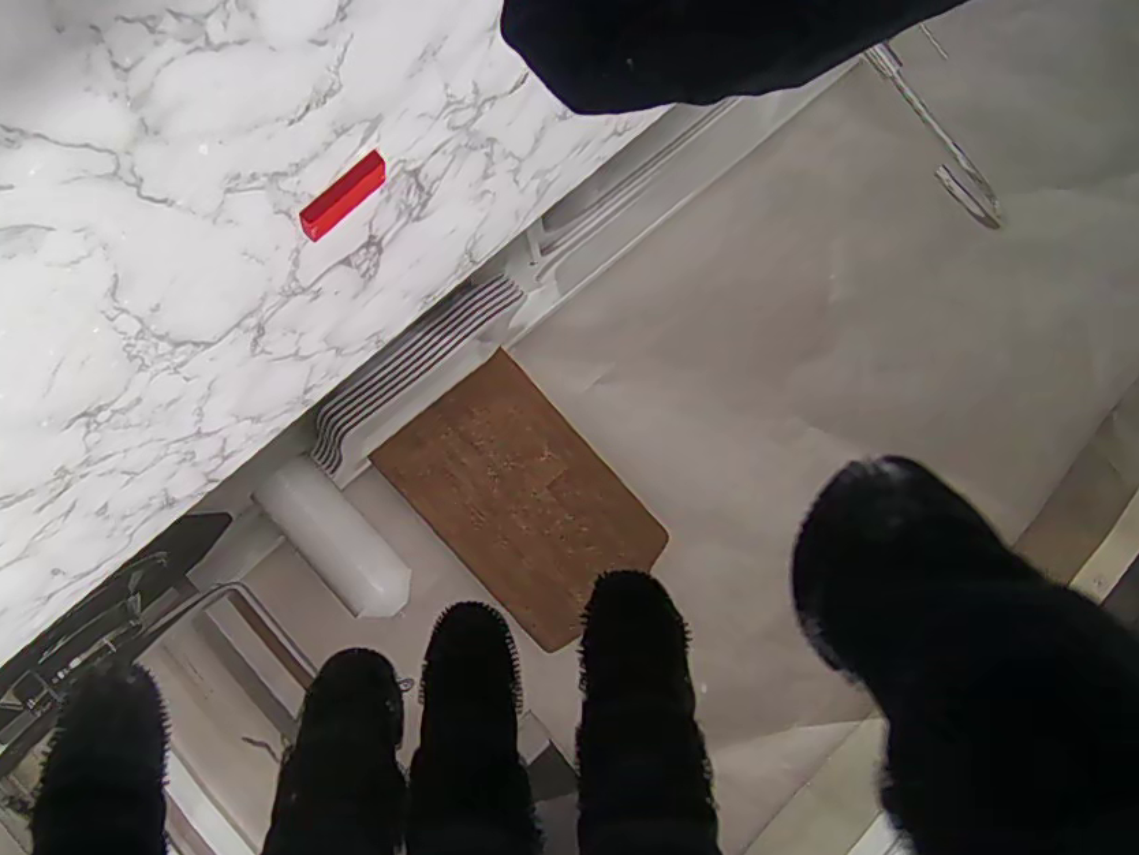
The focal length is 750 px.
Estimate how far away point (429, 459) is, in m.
0.684
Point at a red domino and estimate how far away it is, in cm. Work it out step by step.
Pixel: (362, 179)
Opposite edges: (305, 230), (384, 160)
Apparent span = √((384 - 305)² + (230 - 160)²) = 106 px
Real span ≈ 4.5 cm
Distance from the camera = focal length × real span / apparent span = 750 × 4.5 / 106 = 31.8 cm
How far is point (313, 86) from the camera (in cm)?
24.5
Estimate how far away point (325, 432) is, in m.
0.673
